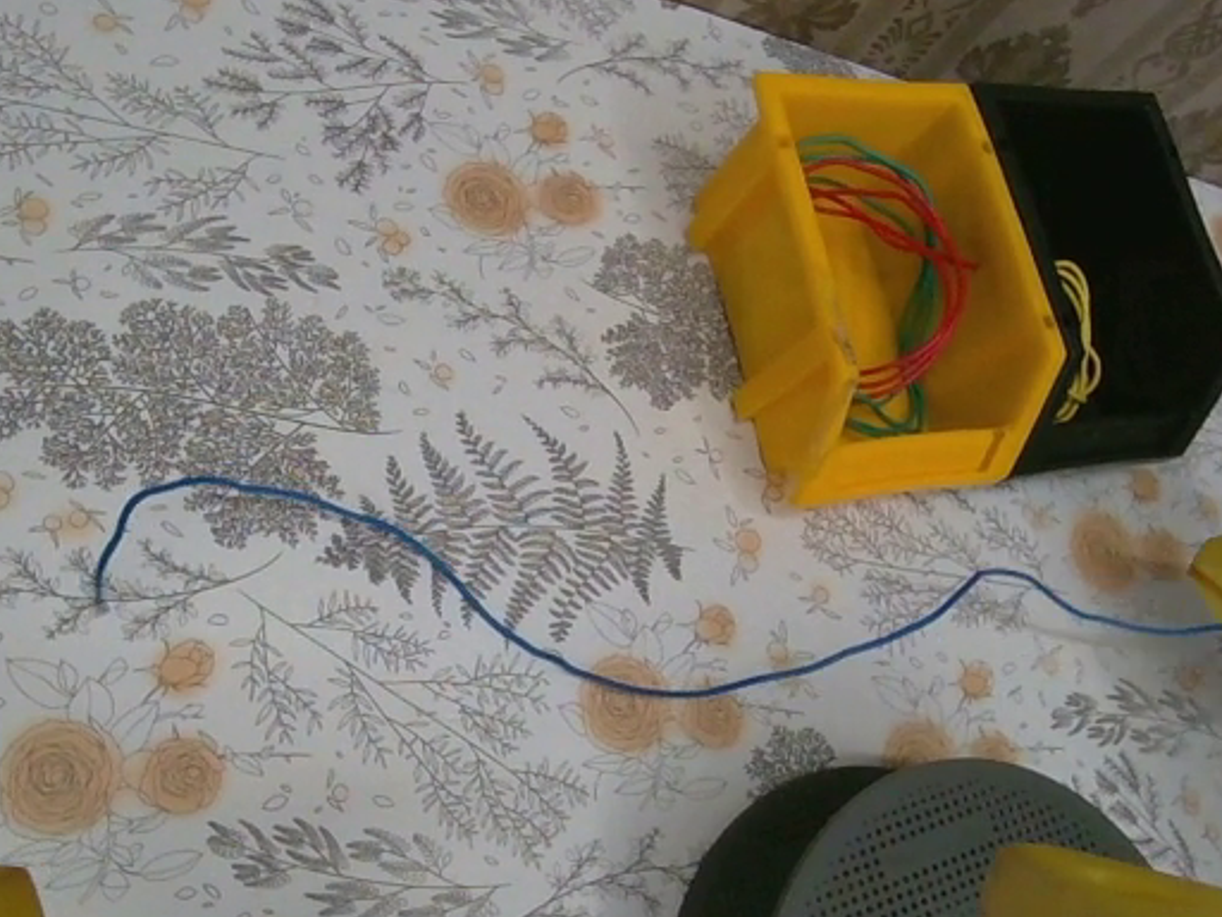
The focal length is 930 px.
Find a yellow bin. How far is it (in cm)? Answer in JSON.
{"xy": [817, 292], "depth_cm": 37.2}
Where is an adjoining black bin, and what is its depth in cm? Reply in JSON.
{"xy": [1087, 156], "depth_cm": 49.1}
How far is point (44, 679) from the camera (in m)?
0.327
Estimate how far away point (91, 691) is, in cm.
33.1
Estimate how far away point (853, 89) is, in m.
0.407
